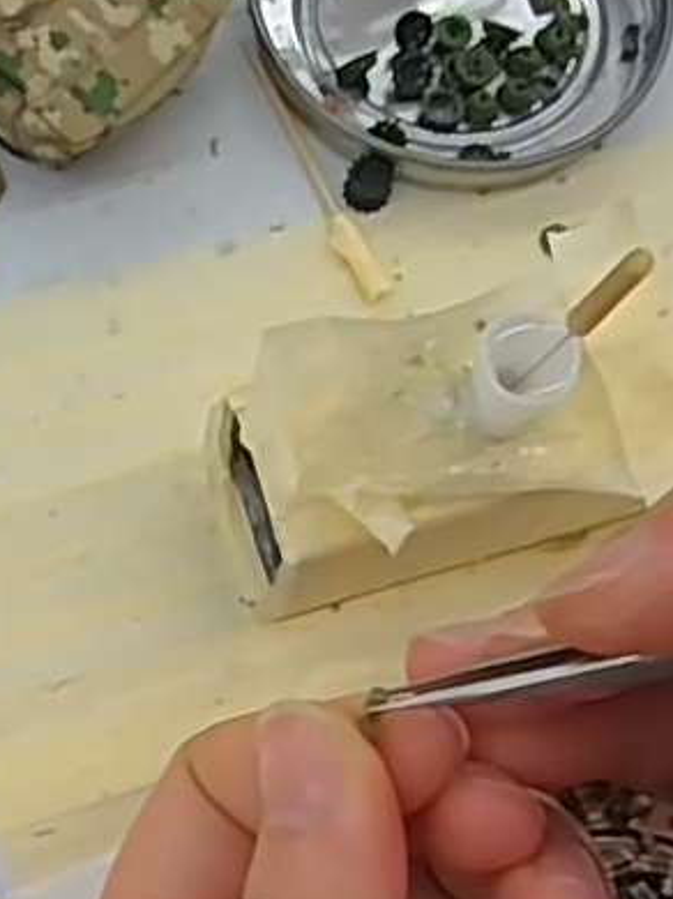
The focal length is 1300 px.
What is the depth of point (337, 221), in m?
0.240
